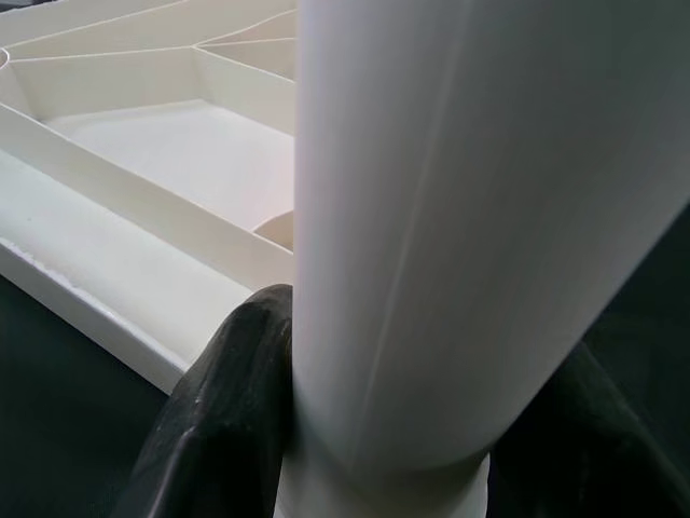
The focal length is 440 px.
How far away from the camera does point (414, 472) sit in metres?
0.061

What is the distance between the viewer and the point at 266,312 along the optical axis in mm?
68

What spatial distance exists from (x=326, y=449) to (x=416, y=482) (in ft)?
0.045

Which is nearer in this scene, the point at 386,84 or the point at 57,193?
the point at 386,84

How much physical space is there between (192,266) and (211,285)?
0.044 ft

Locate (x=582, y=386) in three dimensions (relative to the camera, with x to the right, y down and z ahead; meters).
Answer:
(0.032, 0.018, 0.059)

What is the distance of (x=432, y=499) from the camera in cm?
6.4

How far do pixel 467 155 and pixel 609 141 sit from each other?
1.5cm

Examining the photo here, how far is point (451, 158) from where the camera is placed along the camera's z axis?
4.9 cm

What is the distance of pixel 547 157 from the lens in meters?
0.047

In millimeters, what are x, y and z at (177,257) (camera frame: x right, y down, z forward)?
(-63, 1, 163)

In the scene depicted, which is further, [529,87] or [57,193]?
[57,193]

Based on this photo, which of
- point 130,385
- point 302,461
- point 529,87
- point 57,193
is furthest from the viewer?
point 57,193

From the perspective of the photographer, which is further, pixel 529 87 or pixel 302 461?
pixel 302 461

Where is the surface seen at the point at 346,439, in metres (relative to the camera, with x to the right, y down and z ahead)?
(0.000, 0.026, 0.060)

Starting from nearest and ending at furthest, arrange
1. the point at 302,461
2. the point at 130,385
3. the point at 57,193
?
the point at 302,461 → the point at 130,385 → the point at 57,193

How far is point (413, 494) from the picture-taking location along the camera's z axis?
0.207 feet

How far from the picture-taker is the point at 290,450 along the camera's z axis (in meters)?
0.068

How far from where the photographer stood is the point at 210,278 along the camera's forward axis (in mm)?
154

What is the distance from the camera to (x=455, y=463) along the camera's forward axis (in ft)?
0.199

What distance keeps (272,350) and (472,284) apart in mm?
29
